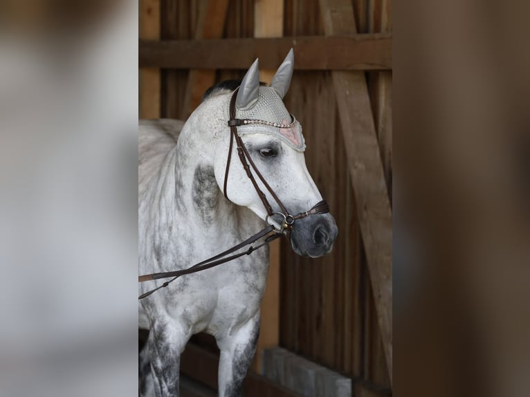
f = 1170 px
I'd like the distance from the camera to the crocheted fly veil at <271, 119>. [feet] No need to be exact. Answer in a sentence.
The camera is 14 feet from the crocheted fly veil at <271, 119>.
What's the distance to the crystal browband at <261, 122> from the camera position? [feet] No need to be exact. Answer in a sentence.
That's 14 feet.
